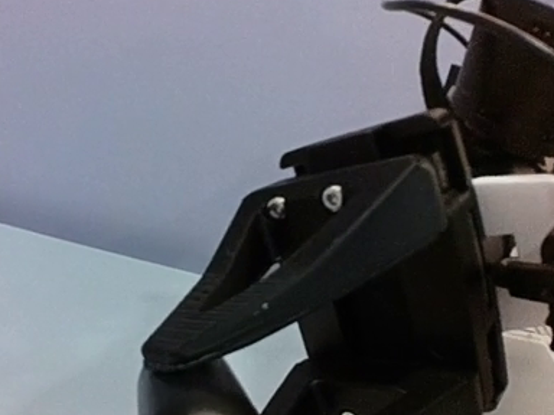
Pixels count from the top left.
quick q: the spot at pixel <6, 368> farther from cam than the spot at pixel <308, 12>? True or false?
False
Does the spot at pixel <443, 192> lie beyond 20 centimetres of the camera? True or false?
False
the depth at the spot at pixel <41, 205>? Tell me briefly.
The depth is 85.9 centimetres.
